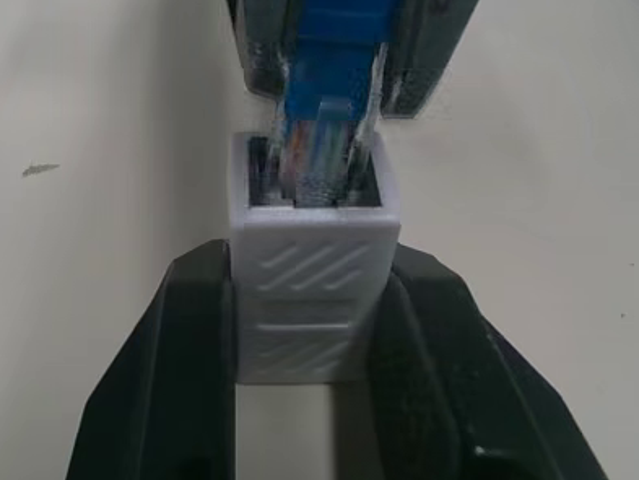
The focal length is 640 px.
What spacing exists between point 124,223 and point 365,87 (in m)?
0.063

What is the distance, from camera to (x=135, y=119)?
136mm

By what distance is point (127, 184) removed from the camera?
0.123m

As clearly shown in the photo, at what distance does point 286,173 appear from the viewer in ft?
0.246

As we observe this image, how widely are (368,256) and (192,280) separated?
0.021 meters

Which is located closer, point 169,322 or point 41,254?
point 169,322

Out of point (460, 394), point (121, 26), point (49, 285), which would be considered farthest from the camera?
point (121, 26)

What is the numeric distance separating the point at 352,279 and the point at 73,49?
0.109m

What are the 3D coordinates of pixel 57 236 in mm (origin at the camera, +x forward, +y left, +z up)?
(112, 47, 0)

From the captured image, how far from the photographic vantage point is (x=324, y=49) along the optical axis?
67mm

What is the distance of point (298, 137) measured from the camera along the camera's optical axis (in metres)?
0.072

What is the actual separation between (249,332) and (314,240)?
0.058ft

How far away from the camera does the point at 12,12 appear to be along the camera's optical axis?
15.9 cm

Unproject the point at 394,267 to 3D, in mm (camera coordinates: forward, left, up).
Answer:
(83, -9, -3)

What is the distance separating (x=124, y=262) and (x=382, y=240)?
0.178ft

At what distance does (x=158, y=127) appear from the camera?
134 mm

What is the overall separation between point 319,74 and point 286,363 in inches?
1.62

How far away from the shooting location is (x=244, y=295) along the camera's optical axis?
7.9cm

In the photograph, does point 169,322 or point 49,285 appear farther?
point 49,285

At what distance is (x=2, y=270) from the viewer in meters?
0.106

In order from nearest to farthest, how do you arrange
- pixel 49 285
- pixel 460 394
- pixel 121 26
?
pixel 460 394 < pixel 49 285 < pixel 121 26

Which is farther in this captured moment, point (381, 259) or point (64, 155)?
point (64, 155)

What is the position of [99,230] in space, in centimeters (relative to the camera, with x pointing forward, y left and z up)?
(11.5, 4.0, 0.2)
